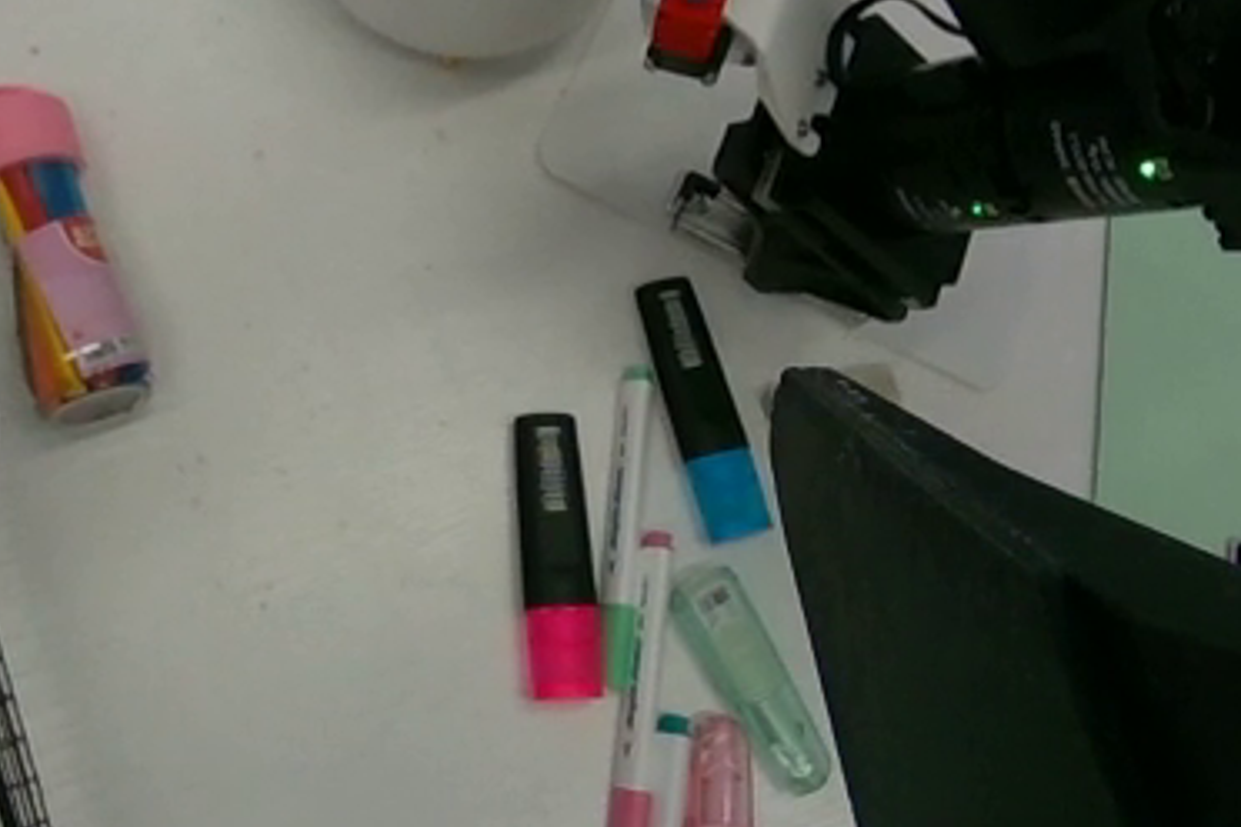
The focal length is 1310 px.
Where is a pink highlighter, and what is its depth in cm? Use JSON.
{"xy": [555, 561], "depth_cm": 47.4}
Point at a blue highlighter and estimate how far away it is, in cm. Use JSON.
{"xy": [705, 405], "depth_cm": 50.2}
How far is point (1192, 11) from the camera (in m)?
0.32
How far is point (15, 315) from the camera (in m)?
0.46
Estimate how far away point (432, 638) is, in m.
0.47
